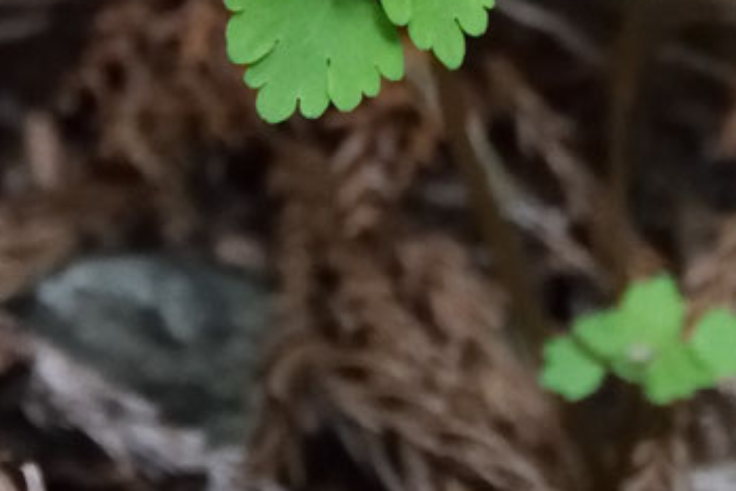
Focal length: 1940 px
What is the distance between the camera and the gray rock?
(1) 0.46 metres
(2) 0.18 metres
(3) 0.29 metres
(2)
What's the length of the vector from the gray rock located at [161, 331] to the slender plant stem located at [620, 125]?
(1) 0.41 metres
(2) 0.20 metres
(3) 0.10 metres
(4) 0.05 metres
(4)
How far away does the slender plant stem located at [620, 125] sit from the point where this was shot?
(1) 0.19 metres
(2) 0.37 metres
(1)
